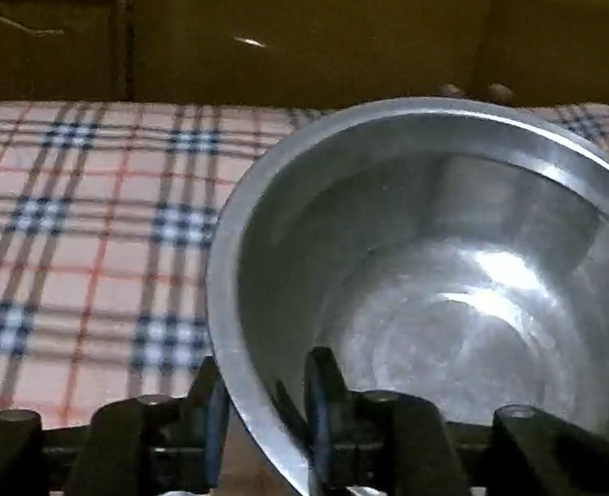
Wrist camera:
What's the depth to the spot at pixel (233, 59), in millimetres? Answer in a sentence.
The estimated depth of the spot at pixel (233, 59) from the camera is 630 mm.
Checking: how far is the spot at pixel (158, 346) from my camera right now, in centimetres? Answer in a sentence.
From the viewpoint of this photo, the spot at pixel (158, 346) is 33.6 cm away.
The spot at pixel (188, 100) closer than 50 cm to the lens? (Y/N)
N
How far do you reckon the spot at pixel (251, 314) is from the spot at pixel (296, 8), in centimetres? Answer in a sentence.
Measured point to point, the spot at pixel (251, 314) and the spot at pixel (296, 8) are 50.6 cm apart.
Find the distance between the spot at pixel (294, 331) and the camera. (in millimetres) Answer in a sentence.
The camera is separated from the spot at pixel (294, 331) by 178 mm.
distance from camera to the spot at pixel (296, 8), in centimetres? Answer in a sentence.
The distance between the lens and the spot at pixel (296, 8) is 60.0 cm.
